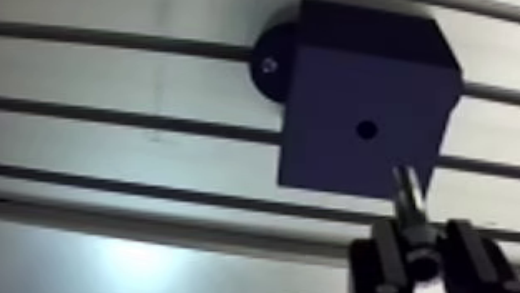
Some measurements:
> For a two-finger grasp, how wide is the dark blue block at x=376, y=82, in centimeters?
7.3
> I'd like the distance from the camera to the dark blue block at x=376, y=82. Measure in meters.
0.281
